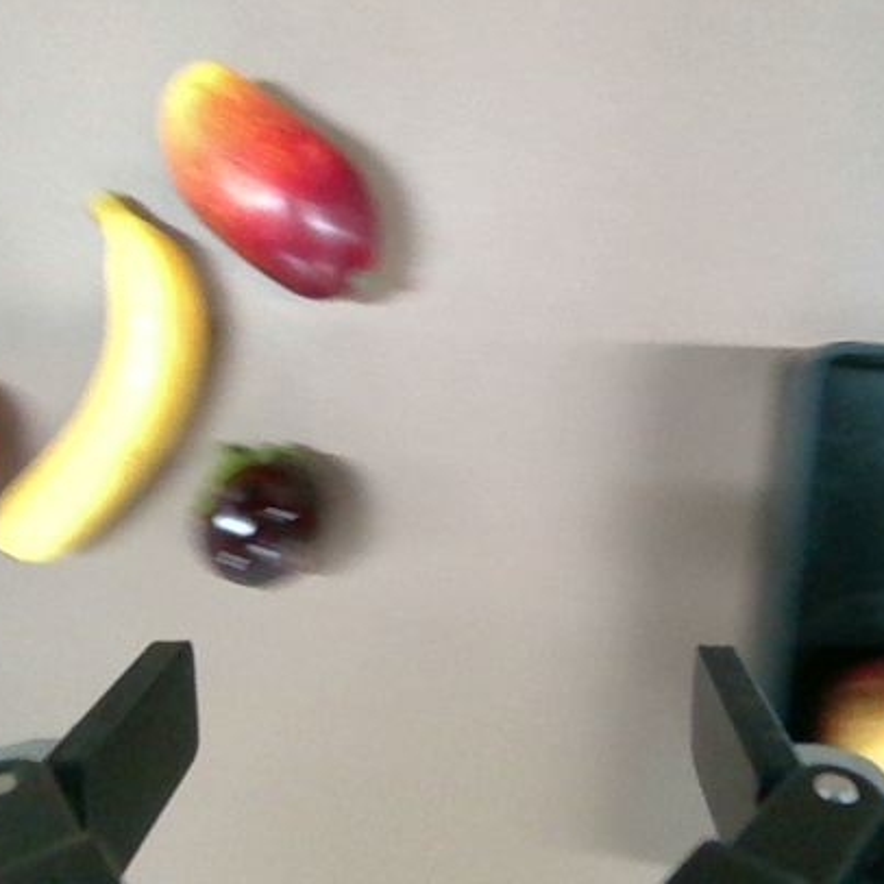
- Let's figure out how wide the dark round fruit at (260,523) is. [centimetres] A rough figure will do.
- About 5 cm.
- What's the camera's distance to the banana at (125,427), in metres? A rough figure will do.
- I'd estimate 0.39 m.
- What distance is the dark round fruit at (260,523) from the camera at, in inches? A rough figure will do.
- Around 15 in.
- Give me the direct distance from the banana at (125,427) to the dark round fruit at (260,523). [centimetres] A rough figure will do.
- I'd say 8 cm.
